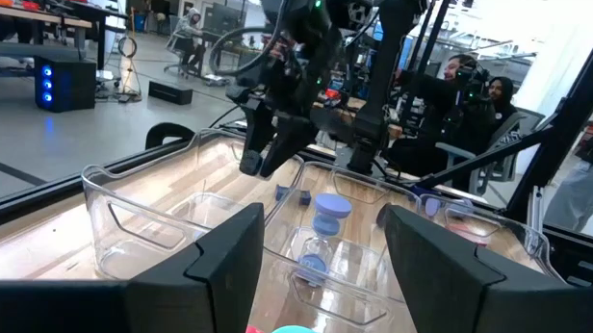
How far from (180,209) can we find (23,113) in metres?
3.599

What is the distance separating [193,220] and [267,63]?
23.9cm

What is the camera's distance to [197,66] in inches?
195.26

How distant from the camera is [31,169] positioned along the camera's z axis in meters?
2.136

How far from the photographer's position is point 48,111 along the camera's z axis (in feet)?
10.503

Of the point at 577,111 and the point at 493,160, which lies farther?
the point at 493,160

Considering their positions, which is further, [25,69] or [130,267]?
[25,69]

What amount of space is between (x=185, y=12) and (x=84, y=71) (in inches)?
77.72

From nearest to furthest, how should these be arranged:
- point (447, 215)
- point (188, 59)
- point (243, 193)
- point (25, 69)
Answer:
point (243, 193), point (447, 215), point (25, 69), point (188, 59)

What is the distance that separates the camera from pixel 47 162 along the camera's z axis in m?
2.276

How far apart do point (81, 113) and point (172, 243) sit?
3.755 meters

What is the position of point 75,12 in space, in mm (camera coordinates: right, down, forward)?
(-2582, -1805, 3613)

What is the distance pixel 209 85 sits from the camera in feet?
17.067

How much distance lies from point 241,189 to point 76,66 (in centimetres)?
372.2

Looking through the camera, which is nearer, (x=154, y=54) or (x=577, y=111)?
(x=577, y=111)

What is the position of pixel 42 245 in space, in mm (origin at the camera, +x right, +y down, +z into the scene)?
(-276, 86, 334)

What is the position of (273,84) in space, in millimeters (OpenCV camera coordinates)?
(-27, -98, 372)

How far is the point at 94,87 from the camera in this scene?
140.16 inches

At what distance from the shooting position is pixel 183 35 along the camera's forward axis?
15.854ft

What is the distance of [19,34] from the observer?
325.5 centimetres

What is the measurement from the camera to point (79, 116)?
325.4 centimetres

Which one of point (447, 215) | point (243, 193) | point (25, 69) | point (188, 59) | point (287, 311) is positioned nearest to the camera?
point (287, 311)

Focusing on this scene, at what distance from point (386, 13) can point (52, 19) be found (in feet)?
12.769
